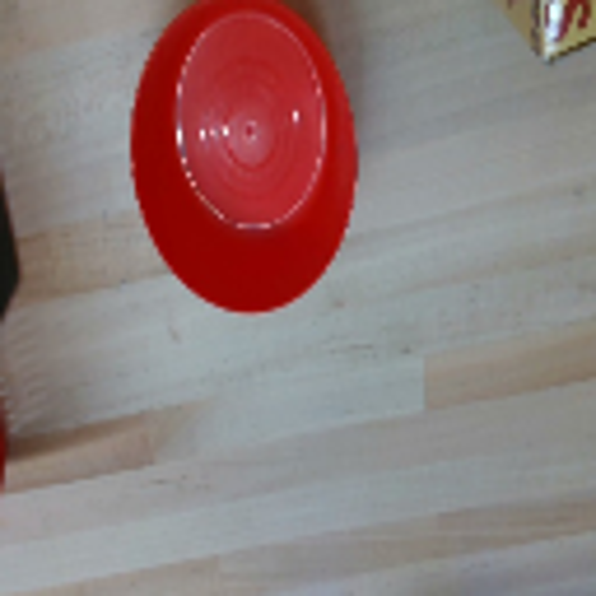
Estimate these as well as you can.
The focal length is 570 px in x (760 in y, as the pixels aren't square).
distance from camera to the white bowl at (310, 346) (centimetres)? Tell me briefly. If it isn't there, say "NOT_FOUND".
NOT_FOUND

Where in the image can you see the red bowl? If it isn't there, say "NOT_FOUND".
(244, 155)

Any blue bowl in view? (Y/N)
N

